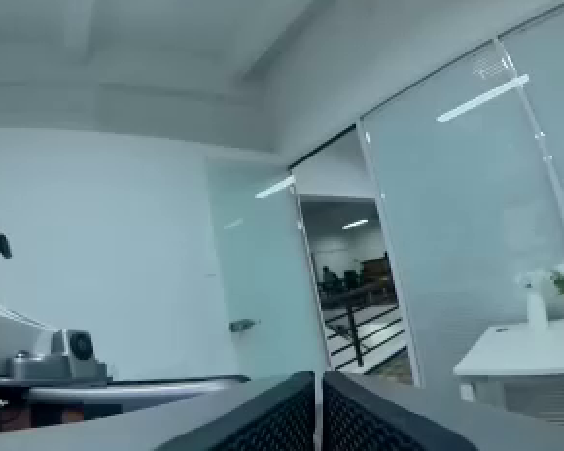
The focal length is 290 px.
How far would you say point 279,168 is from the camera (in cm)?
260.2

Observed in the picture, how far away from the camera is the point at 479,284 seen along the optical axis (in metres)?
1.417

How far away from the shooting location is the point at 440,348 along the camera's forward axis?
5.253 feet

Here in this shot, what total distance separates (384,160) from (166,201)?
150.5 centimetres

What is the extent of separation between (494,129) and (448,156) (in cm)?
31.0

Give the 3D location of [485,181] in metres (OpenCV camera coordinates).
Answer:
(1.107, -0.243, 1.370)

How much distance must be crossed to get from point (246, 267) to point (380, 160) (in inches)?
48.29

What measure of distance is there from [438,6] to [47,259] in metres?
2.821

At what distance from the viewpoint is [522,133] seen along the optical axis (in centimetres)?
118.9

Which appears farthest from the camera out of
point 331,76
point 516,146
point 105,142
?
point 331,76

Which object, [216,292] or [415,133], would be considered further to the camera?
[216,292]

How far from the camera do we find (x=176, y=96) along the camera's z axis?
225.3 centimetres

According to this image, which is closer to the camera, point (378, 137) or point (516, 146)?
point (516, 146)

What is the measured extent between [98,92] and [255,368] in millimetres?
2287

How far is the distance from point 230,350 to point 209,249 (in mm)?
710

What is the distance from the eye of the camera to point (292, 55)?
8.279 ft

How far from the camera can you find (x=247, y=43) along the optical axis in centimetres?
225.2

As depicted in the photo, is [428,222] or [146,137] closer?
[428,222]

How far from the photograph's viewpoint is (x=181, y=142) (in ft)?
7.006

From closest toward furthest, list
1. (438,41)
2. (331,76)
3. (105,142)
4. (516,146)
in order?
(516,146)
(438,41)
(105,142)
(331,76)

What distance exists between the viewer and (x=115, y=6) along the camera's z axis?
178.9cm

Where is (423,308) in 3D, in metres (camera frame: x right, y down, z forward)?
(0.890, 0.534, 1.698)

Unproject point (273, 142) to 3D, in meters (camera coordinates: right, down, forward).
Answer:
(-0.090, -0.782, 2.727)
